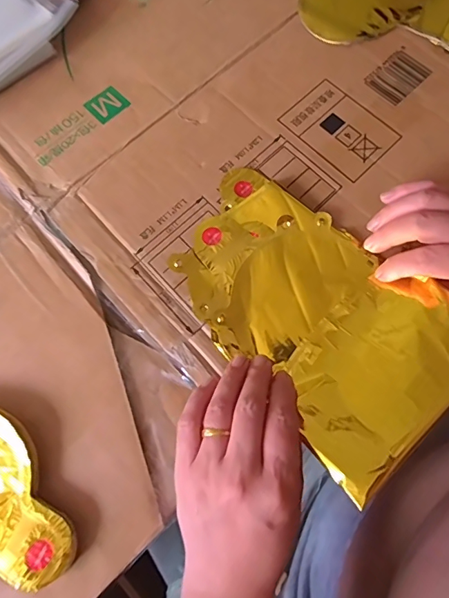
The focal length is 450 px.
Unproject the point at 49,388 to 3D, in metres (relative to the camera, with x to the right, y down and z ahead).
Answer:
(-0.125, 0.061, 0.343)

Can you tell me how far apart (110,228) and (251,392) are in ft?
0.58

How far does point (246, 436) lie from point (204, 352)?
0.08 meters

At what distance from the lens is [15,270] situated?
37.1 cm

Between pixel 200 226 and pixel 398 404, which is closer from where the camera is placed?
pixel 398 404

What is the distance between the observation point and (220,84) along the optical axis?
0.40 meters

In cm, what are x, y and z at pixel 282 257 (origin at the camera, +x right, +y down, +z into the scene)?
(4.6, -3.4, 34.9)

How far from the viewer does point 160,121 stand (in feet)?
1.28

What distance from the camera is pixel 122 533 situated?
32.0 centimetres

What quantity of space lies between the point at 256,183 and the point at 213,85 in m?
0.11

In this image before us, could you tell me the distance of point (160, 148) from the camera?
383 millimetres

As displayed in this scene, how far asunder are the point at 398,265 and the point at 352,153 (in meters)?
0.12

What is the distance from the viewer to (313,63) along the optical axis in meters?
0.39

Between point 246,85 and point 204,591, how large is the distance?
37.9cm

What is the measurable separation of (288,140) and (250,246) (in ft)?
0.35

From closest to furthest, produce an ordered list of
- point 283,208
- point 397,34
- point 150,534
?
point 150,534
point 283,208
point 397,34

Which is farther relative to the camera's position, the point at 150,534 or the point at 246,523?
the point at 150,534

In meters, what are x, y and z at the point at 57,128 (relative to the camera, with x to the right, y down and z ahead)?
(-0.154, -0.159, 0.402)

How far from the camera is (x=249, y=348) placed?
34.0cm

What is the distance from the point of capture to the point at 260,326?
34.2 centimetres

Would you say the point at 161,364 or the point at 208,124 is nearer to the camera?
the point at 161,364

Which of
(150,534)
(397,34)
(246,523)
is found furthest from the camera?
(397,34)

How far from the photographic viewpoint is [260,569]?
280 mm
